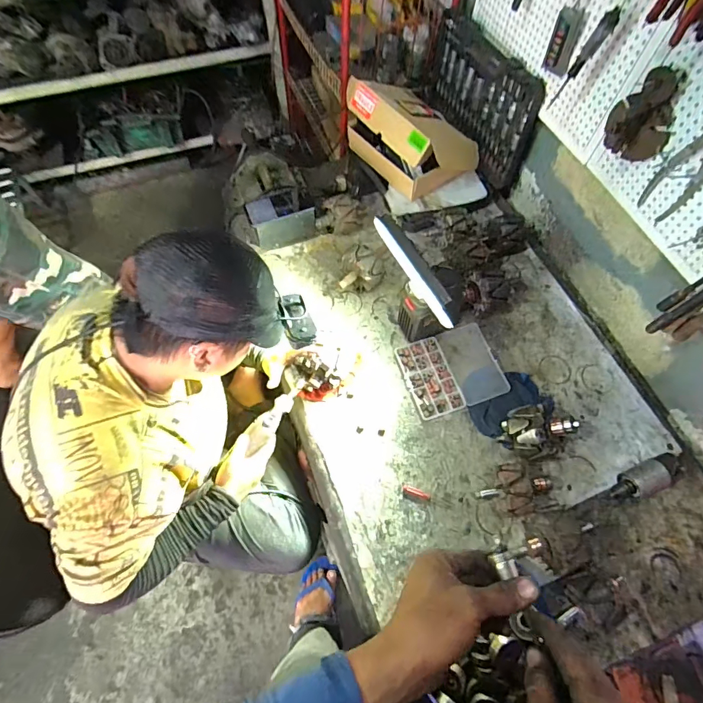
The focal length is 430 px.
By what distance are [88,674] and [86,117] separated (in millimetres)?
1952

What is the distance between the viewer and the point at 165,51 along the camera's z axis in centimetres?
163.6

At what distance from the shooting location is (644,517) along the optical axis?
832mm

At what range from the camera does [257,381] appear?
104.8 centimetres

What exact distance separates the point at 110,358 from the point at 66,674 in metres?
1.132

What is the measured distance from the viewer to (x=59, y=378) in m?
0.568

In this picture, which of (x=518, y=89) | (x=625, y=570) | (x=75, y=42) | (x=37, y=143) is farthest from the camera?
(x=37, y=143)

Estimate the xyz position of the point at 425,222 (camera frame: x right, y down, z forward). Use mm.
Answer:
(192, -337, 1115)

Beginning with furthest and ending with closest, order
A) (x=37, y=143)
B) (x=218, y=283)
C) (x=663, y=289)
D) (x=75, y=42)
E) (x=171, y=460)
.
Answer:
1. (x=37, y=143)
2. (x=75, y=42)
3. (x=663, y=289)
4. (x=171, y=460)
5. (x=218, y=283)

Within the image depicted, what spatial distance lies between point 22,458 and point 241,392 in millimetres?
497

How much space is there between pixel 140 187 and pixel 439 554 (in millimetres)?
2110

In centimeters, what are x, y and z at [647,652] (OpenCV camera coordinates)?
(55.0, 56.0, 79.5)

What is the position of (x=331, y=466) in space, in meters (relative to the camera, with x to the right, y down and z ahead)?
(-0.040, 0.231, 0.859)

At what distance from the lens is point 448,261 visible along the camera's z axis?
103.6cm

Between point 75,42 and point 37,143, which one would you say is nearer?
point 75,42

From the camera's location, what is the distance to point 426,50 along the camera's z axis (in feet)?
3.893

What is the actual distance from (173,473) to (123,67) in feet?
5.544

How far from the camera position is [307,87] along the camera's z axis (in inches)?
70.10

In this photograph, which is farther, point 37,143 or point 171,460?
point 37,143

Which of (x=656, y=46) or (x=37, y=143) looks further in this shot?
(x=37, y=143)

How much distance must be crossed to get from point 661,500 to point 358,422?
0.618 m

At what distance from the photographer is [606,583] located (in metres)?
0.707

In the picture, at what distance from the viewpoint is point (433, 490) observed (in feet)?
2.753
